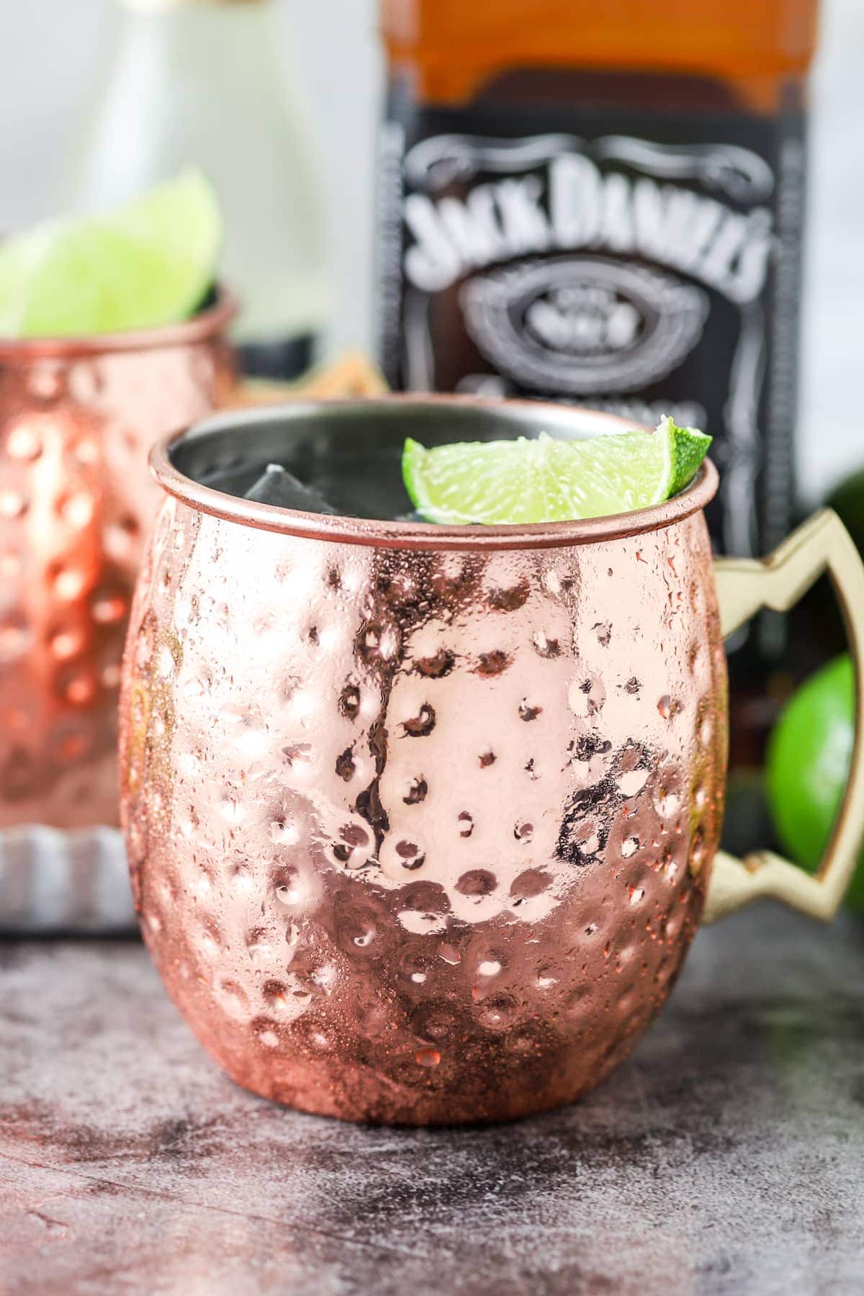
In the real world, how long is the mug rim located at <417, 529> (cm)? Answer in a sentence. My estimate is 7.7cm.
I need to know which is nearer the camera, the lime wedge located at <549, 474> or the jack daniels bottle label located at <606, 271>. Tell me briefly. Going with the lime wedge.
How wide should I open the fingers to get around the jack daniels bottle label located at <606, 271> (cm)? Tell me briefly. Roughly 6.8cm.
